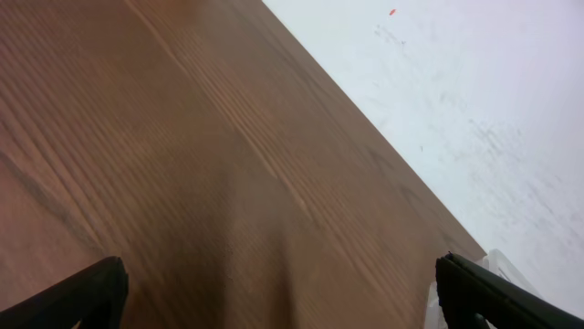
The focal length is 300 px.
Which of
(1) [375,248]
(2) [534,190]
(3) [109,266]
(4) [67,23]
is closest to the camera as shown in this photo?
(3) [109,266]

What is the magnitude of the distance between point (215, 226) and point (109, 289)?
18.5 centimetres

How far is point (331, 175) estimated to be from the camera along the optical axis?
41.7 cm

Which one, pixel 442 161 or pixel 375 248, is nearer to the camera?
pixel 375 248

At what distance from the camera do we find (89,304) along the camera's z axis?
2.73 inches

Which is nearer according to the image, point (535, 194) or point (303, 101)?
point (303, 101)

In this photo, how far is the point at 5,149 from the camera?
0.638 ft

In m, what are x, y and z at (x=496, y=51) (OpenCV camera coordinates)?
(0.335, -0.188, 0.485)

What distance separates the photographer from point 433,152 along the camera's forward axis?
1.928ft

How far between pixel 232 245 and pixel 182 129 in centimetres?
12.7

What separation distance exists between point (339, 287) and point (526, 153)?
44.2 centimetres

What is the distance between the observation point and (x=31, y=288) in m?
0.16

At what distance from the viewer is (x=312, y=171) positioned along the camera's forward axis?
39.5 centimetres

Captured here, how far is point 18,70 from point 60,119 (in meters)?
0.05

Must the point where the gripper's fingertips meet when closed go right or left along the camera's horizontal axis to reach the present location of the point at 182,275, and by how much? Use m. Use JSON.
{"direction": "left", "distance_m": 0.081}

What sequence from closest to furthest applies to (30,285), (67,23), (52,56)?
(30,285) → (52,56) → (67,23)

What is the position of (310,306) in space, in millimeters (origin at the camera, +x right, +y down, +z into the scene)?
(15, 129, 270)

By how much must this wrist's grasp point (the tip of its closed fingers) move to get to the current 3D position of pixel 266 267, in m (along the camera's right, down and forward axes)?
(-0.023, 0.058, 0.171)

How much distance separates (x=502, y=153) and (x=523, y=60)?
0.16m

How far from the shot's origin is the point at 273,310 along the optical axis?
0.25 metres

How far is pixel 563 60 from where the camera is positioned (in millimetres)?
452

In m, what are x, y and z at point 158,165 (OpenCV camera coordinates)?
(-0.118, 0.000, 0.257)

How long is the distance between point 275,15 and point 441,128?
1.375 feet

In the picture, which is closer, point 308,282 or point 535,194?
point 308,282

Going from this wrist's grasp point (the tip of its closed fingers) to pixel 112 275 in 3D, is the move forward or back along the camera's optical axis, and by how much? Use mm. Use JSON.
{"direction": "back", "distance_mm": 17}

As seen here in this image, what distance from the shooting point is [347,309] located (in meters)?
0.29

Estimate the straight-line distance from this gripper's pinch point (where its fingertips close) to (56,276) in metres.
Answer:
0.16
